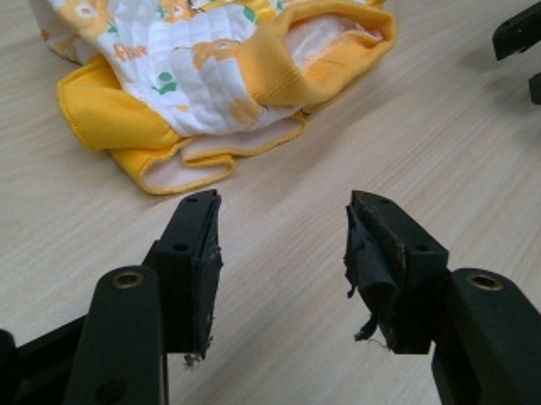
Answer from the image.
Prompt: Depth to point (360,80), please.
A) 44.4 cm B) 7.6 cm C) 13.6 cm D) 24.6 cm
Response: D

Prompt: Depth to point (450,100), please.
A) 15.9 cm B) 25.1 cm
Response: B

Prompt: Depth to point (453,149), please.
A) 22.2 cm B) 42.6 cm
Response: A

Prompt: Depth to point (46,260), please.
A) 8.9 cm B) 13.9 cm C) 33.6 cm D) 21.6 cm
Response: B

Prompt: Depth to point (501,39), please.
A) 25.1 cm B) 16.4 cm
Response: A

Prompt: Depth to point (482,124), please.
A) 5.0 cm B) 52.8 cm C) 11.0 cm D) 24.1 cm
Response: D

